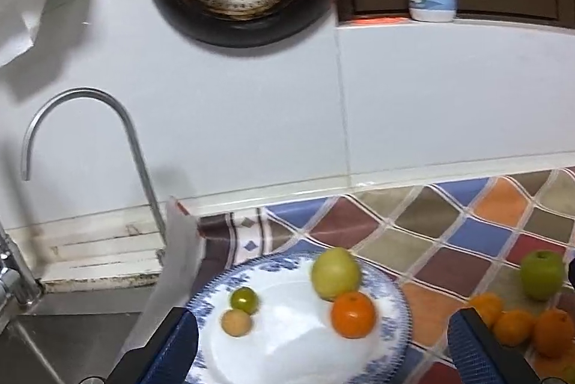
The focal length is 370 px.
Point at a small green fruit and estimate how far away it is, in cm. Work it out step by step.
Position in the image: (334, 272)
Opposite edges: (312, 282), (357, 263)
Apparent span = √((357 - 312)² + (282 - 263)²) = 49 px
Real span ≈ 4.6 cm
Distance from the camera = focal length · real span / apparent span = 370 · 4.6 / 49 = 34.7 cm
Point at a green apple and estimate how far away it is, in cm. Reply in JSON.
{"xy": [542, 267], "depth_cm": 30.0}
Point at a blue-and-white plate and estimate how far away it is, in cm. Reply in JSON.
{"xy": [291, 373], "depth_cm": 28.3}
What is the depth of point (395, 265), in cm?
39.7
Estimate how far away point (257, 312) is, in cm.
35.1
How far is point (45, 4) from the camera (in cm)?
31.5
